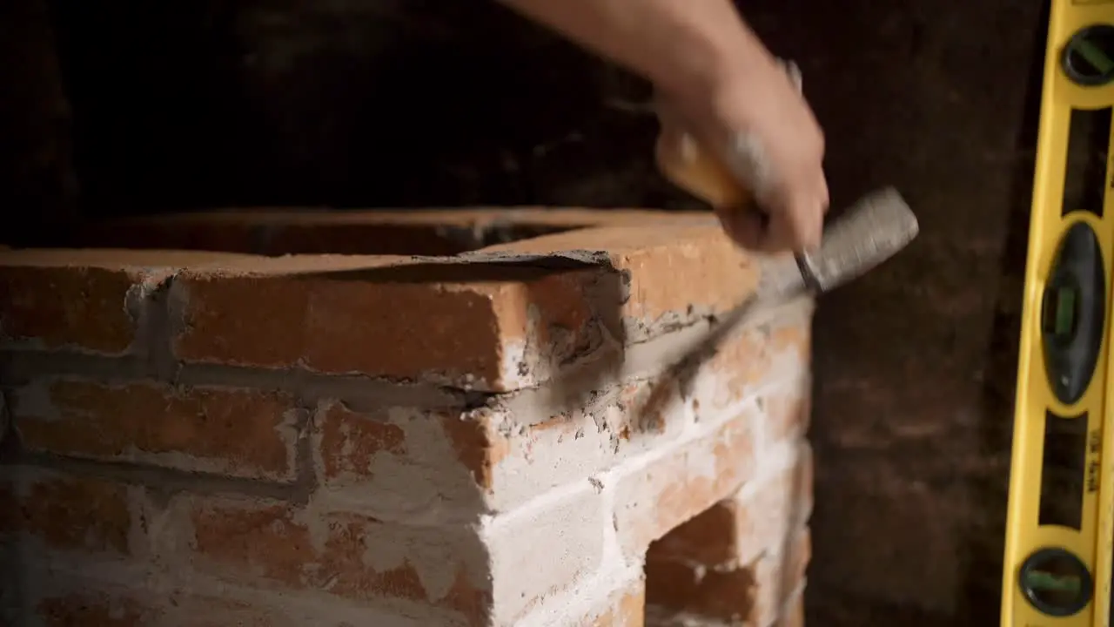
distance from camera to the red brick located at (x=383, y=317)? 39.6 inches.
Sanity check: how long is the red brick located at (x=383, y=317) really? 10.6 inches.
